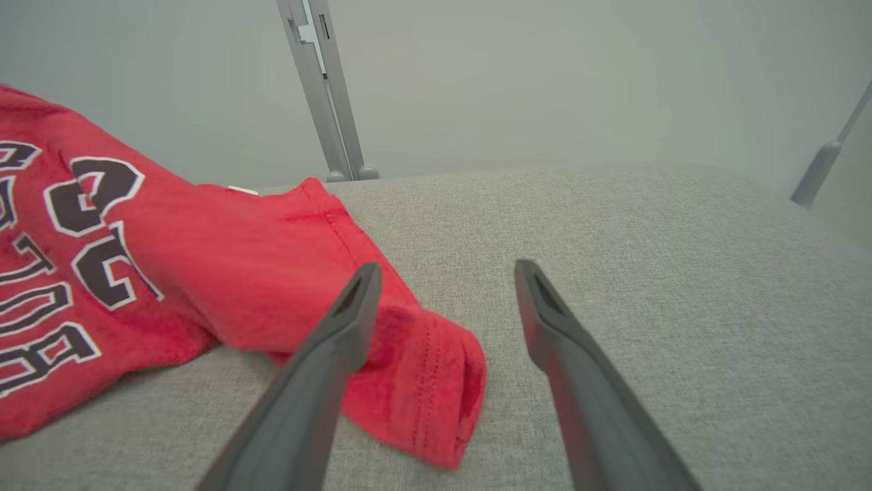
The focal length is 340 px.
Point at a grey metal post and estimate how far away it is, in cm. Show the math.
Pixel: (327, 109)
Edges: (305, 95), (345, 83)
Apparent span = √((345 − 305)² + (95 − 83)²) = 42 px
Physical span ≈ 7.6 cm
Depth = focal length × physical span / apparent span = 340 × 7.6 / 42 = 61.5 cm
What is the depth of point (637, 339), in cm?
17.7
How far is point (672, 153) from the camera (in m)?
0.657
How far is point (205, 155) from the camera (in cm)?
66.4
